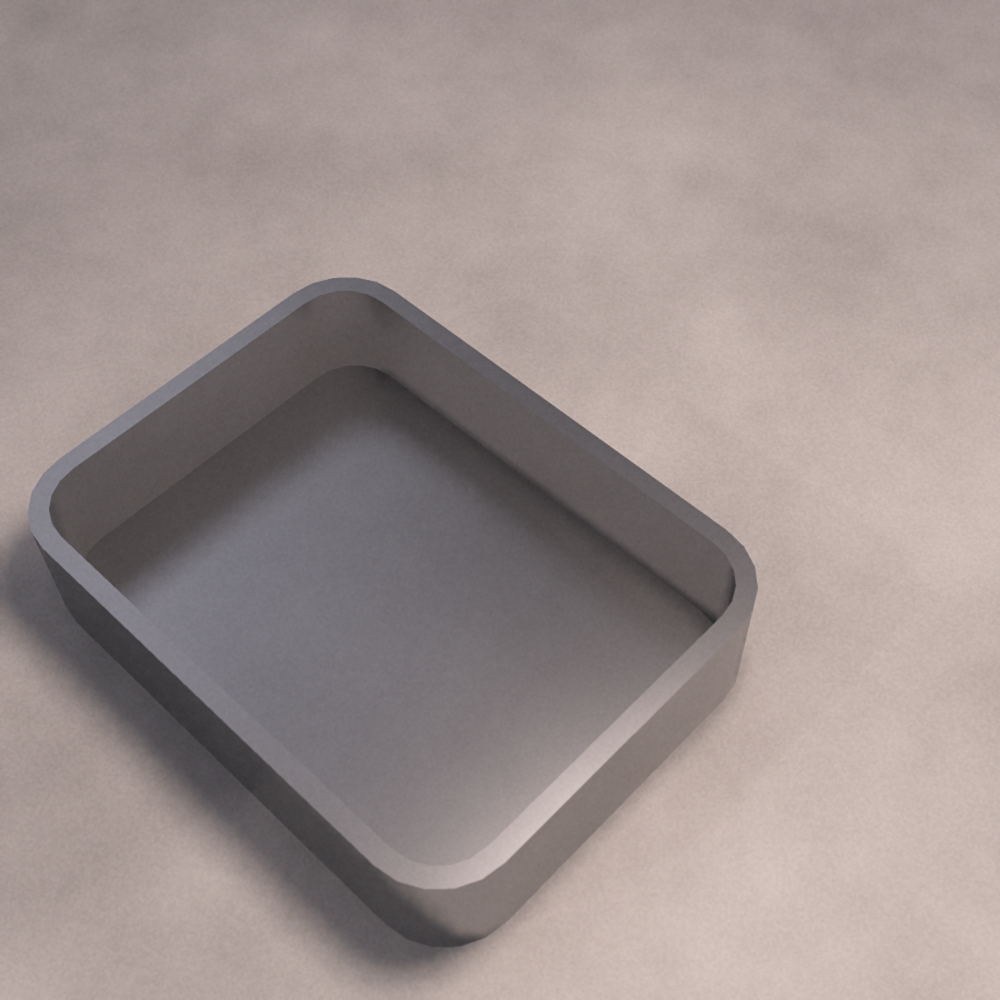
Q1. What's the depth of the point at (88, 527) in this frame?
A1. roughly 30.7 centimetres

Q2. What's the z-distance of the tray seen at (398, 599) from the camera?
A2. roughly 30.3 centimetres

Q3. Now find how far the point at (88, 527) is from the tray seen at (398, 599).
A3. roughly 6.6 centimetres

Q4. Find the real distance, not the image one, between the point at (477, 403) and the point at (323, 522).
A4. roughly 4.1 centimetres

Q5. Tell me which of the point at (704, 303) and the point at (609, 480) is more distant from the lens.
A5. the point at (704, 303)

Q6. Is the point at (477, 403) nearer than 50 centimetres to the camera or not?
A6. yep

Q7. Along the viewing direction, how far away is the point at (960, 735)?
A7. roughly 28.7 centimetres

